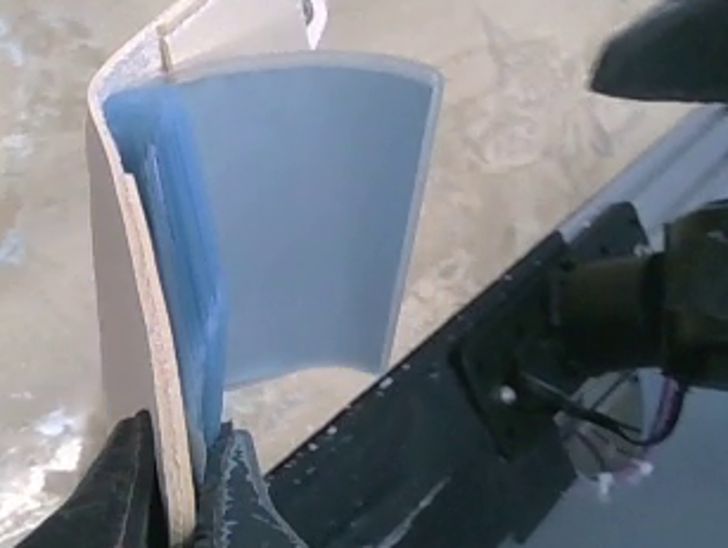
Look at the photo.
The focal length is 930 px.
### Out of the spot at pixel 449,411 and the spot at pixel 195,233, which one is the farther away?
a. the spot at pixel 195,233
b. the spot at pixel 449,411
b

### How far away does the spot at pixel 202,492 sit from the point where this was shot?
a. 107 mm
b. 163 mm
a

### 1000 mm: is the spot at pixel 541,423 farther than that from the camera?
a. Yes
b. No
b

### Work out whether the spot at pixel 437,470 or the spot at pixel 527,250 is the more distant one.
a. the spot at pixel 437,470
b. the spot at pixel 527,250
b

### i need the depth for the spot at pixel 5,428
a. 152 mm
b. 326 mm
b

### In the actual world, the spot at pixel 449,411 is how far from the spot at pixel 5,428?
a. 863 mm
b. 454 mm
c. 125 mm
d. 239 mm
d

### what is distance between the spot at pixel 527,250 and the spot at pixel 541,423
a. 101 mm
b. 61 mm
a

